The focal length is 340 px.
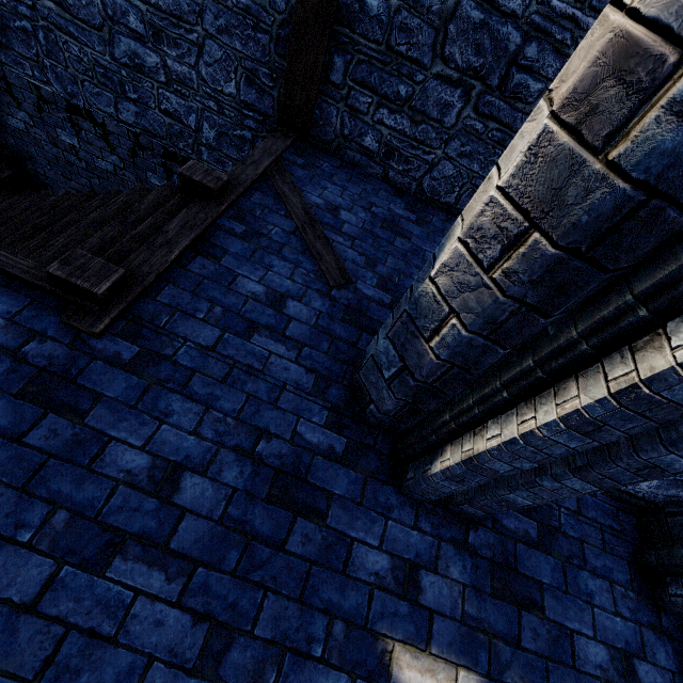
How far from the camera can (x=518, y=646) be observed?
1.98 m

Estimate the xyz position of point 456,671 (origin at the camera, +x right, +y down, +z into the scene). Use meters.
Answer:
(0.61, 1.77, 1.83)

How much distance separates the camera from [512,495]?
183 cm

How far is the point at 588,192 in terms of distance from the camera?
101cm

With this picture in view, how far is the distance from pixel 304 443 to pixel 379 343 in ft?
2.71

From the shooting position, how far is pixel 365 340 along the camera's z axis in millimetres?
2869

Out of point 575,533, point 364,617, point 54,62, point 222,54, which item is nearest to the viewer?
point 364,617

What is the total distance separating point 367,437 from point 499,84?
364 centimetres

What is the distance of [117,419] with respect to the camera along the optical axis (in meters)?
1.98

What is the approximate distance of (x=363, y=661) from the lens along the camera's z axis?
5.68ft

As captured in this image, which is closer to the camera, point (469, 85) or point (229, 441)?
point (229, 441)

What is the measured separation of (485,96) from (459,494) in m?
3.79

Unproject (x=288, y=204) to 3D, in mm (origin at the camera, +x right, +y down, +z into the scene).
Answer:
(-540, -1403, 3494)

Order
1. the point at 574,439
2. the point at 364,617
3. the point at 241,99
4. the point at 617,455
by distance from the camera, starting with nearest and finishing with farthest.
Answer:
the point at 574,439, the point at 617,455, the point at 364,617, the point at 241,99

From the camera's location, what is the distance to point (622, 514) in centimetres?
272

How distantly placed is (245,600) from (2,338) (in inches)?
80.2

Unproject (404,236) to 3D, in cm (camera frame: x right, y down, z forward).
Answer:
(72, -119, 388)

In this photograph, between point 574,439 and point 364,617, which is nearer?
point 574,439

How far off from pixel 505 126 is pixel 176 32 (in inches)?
151

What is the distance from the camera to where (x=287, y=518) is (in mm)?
1975

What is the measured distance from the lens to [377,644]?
5.86 feet

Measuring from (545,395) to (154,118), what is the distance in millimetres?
5827
